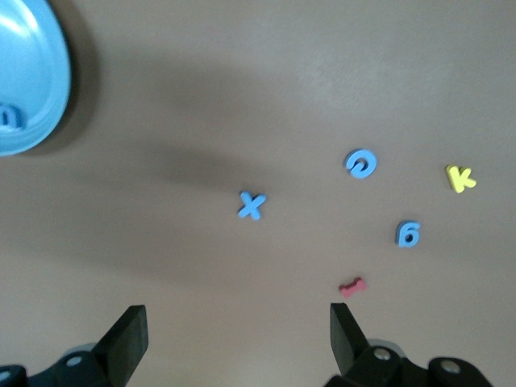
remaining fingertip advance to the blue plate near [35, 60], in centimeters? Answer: 17.5
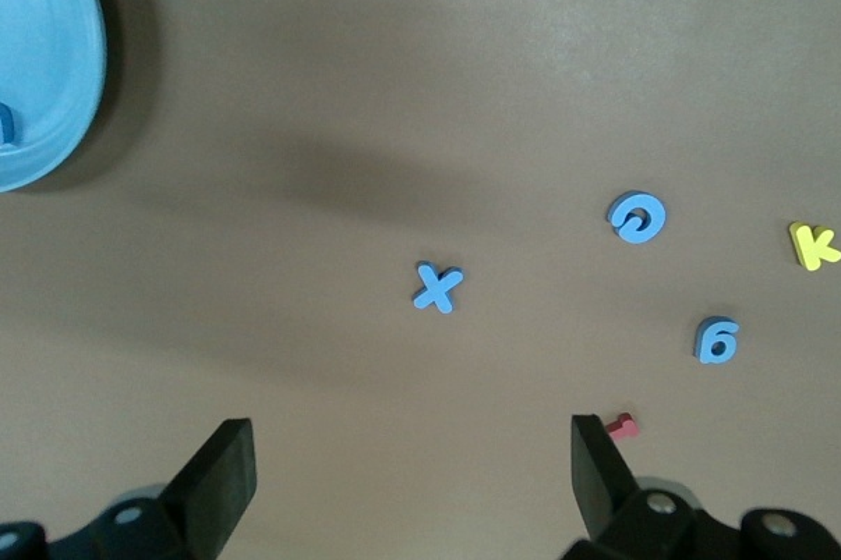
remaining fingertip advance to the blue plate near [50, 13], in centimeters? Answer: 14.9
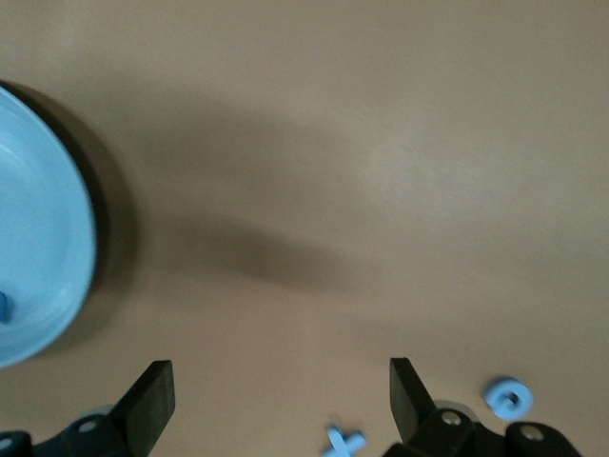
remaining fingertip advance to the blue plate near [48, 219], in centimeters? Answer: 9.0
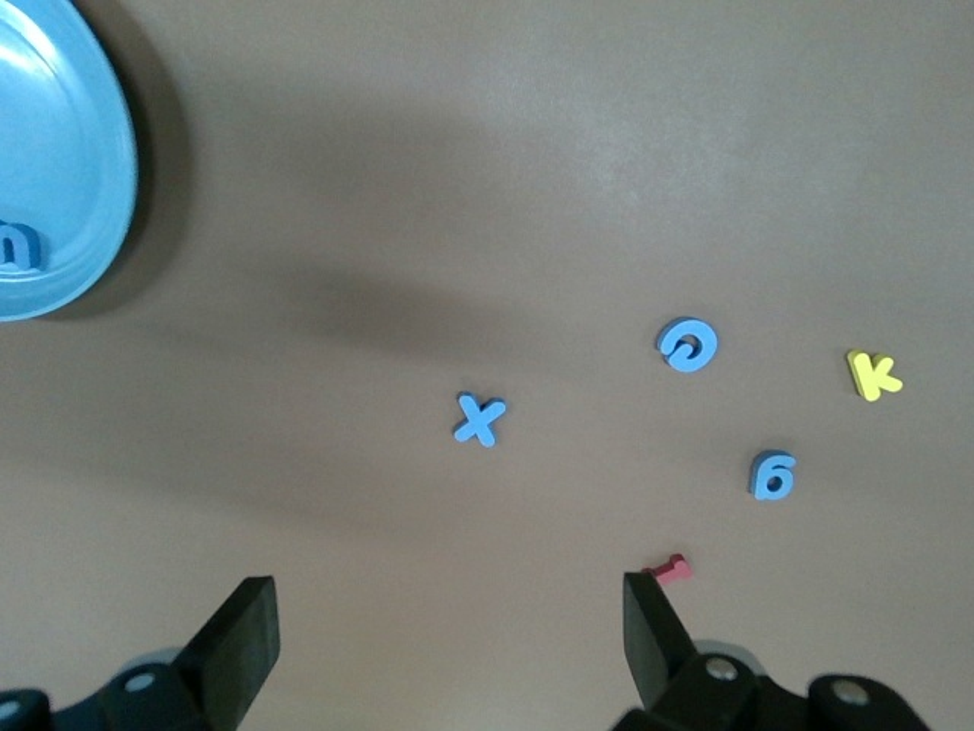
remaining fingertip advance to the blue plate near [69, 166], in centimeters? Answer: 17.1
